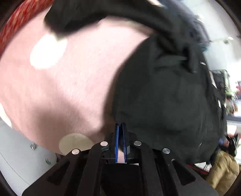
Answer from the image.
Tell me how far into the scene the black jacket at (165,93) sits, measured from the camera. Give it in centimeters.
Approximately 16.6 centimeters.
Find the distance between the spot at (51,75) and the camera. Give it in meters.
Approximately 0.116 meters.
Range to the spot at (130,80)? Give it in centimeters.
Approximately 15.1 centimeters.
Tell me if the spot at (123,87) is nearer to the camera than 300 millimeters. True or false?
True.
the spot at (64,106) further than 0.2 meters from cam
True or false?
False.
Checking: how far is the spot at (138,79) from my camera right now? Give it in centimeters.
Approximately 15.3 centimeters.
